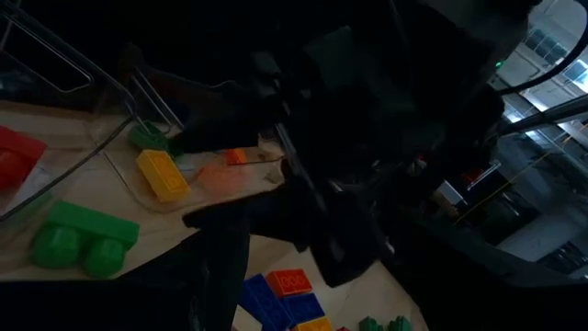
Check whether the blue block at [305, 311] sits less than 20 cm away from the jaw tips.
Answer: nope
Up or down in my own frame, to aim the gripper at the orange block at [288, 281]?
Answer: down
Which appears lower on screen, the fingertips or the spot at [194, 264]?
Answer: the spot at [194, 264]
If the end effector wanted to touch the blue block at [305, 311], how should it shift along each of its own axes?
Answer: right 0.1 cm / down 23.0 cm / forward 18.3 cm
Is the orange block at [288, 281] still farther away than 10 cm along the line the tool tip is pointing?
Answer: yep
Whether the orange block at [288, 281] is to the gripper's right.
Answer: nope
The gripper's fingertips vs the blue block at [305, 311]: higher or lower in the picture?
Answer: higher
